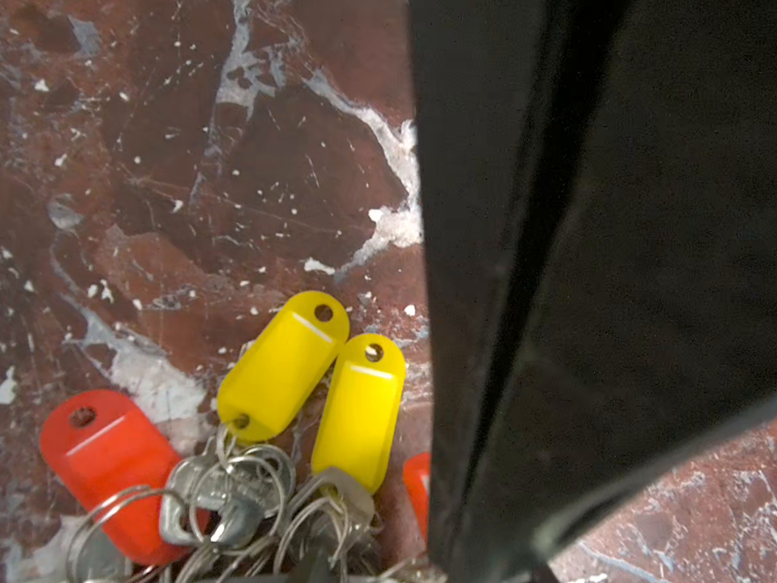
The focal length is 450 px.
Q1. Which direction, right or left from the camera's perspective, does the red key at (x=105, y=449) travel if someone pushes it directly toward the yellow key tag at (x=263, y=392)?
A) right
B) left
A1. A) right

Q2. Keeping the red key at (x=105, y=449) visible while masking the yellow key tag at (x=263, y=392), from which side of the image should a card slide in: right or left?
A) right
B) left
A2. A) right

